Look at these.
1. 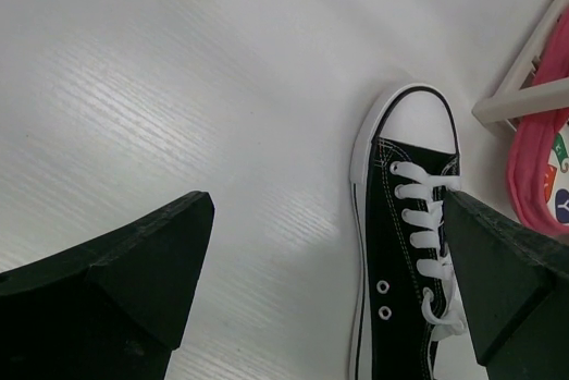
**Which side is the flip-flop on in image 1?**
Right

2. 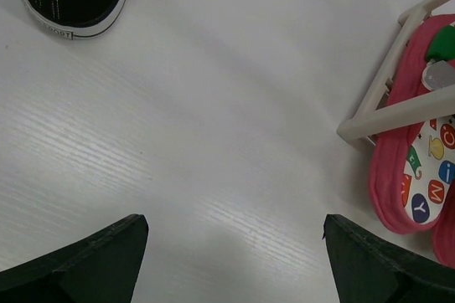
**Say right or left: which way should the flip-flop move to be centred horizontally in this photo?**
Left

